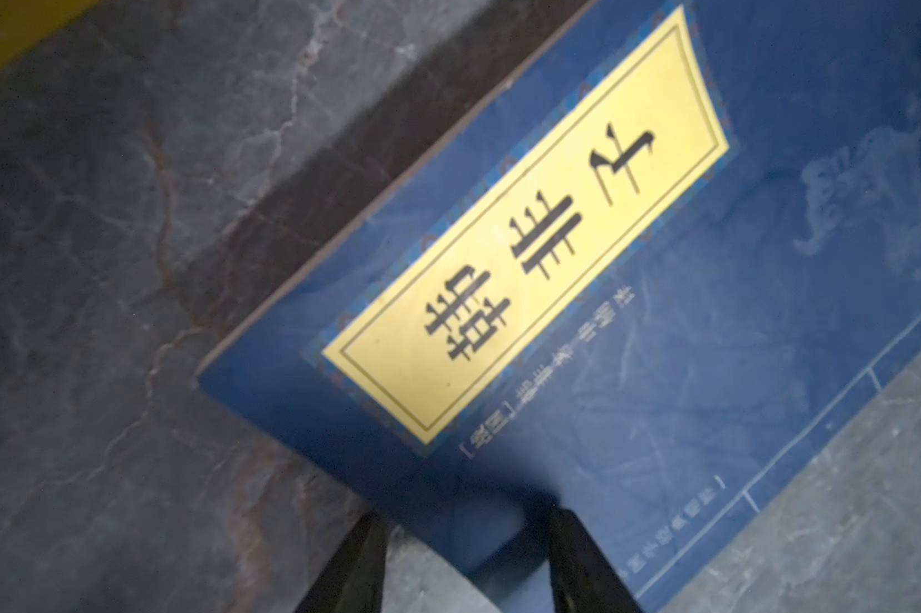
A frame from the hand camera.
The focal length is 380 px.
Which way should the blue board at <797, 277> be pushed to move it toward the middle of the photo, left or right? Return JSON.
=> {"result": "left"}
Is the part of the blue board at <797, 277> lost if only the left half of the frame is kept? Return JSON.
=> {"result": "yes"}
